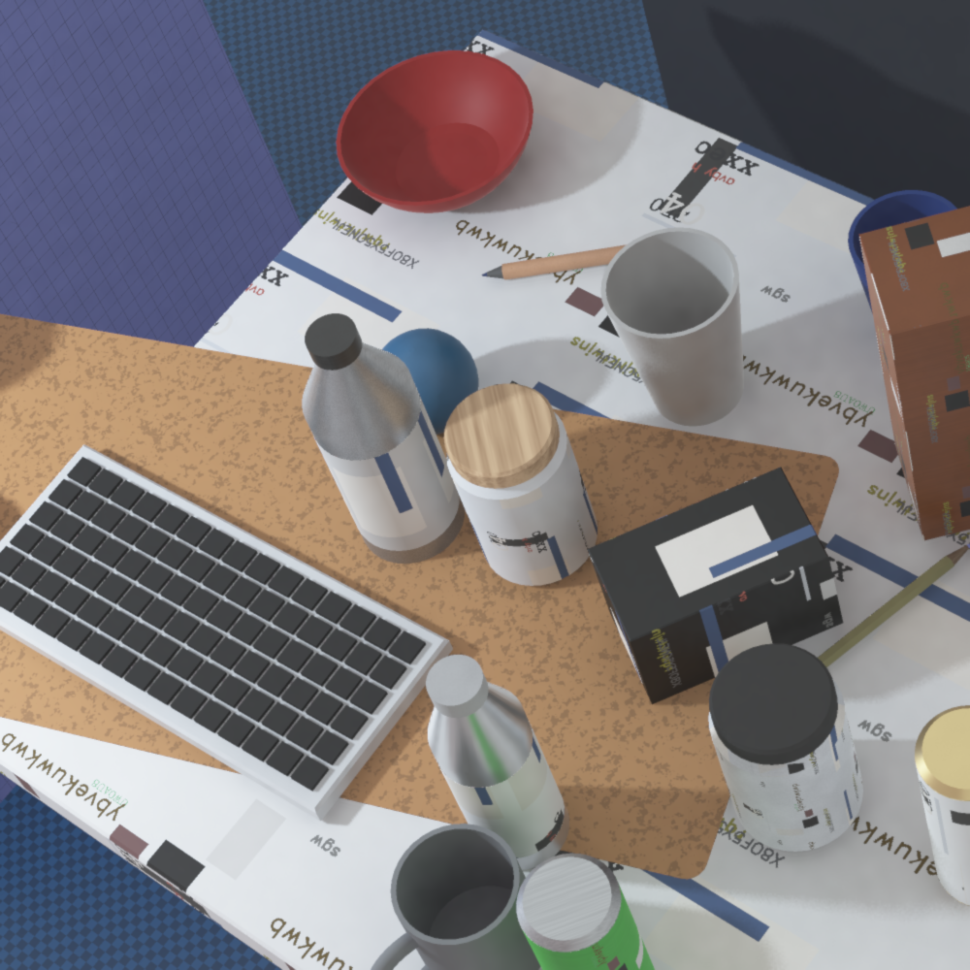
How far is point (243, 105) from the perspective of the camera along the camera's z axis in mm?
2239

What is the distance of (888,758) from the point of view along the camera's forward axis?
1.468 meters

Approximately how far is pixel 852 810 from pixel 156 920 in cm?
99.9

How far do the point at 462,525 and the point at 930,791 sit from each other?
404mm

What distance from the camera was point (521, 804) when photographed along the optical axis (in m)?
1.422

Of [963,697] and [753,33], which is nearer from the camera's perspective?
[963,697]

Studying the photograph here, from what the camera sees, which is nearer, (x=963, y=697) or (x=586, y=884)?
(x=586, y=884)

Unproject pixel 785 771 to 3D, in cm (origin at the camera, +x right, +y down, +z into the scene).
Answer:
(15.5, 14.8, 136.9)

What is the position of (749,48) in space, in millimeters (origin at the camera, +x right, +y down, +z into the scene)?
(196, -324, 1971)

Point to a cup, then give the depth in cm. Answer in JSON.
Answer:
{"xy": [676, 300], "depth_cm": 161.4}

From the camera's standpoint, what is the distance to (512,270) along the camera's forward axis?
1709mm

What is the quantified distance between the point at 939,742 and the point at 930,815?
0.154ft

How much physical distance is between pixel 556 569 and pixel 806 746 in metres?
0.253

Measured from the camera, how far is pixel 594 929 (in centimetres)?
130.2

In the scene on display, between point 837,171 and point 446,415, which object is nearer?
point 446,415

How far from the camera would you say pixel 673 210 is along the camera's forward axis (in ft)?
5.642

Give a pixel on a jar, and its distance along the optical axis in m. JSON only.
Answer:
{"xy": [520, 484], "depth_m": 1.496}

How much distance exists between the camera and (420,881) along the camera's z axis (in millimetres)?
1438

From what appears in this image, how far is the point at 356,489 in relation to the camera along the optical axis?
1549mm
